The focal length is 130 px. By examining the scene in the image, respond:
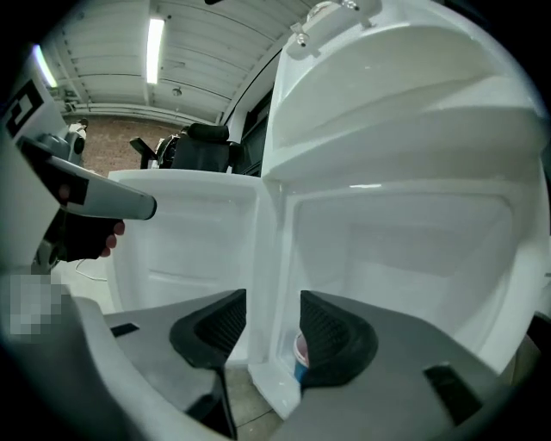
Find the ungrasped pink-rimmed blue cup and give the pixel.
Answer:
[298,353]

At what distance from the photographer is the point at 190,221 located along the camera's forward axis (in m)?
0.189

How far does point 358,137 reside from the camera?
0.073m

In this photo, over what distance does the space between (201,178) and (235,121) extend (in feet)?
8.815

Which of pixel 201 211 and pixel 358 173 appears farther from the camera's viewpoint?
pixel 201 211

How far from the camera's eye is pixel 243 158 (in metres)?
0.650

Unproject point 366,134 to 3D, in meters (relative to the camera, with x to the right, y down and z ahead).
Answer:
(0.062, -0.062, 0.068)

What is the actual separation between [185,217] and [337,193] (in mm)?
221

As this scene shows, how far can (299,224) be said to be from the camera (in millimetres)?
176

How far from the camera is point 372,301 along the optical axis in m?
0.201

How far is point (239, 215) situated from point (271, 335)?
0.710 feet

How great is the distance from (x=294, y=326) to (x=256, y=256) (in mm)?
146

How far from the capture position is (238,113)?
6.549 ft

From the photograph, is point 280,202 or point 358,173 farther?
point 280,202

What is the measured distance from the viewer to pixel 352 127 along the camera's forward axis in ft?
0.231

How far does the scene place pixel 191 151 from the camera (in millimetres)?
821

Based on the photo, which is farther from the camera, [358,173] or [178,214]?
[178,214]

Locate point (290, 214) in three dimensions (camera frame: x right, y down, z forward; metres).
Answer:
(0.020, -0.015, 0.180)
